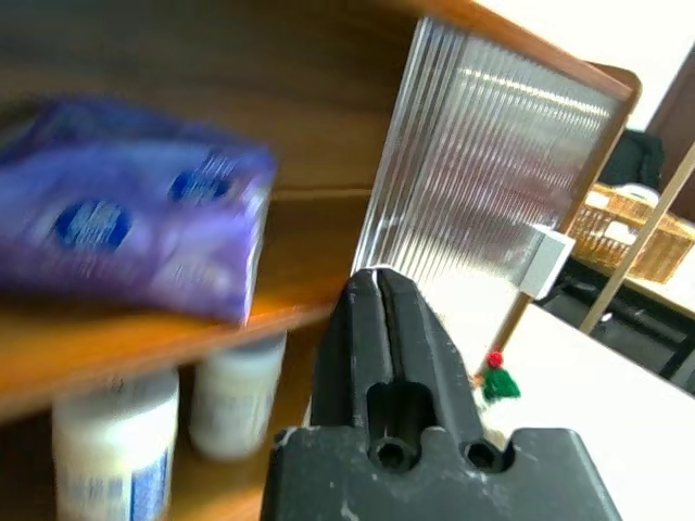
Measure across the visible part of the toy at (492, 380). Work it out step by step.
True size ≈ 2.2 cm
Edges: (483, 385), (508, 373)
Apparent size = √((508 - 483)² + (385 - 373)²) = 28 px
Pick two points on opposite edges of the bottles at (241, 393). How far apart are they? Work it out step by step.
True size ≈ 5.2 cm
Edges: (195, 385), (274, 400)
Apparent size = √((274 - 195)² + (400 - 385)²) = 80 px
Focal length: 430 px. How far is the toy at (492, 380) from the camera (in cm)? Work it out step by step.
Depth = focal length · true size / apparent size = 430 · 2.2 / 28 = 33.8 cm
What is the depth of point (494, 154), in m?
0.232
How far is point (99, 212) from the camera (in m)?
0.152
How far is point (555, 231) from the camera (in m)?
0.353
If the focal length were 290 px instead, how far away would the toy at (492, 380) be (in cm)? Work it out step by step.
Depth = focal length · true size / apparent size = 290 · 2.2 / 28 = 22.8 cm
